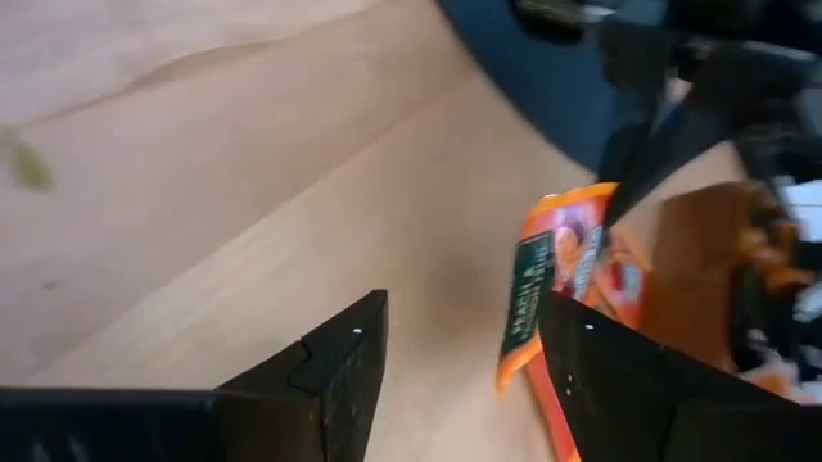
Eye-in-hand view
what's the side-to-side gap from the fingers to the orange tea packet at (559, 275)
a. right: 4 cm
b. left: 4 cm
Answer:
a
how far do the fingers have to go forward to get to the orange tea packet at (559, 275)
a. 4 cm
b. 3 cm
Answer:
b
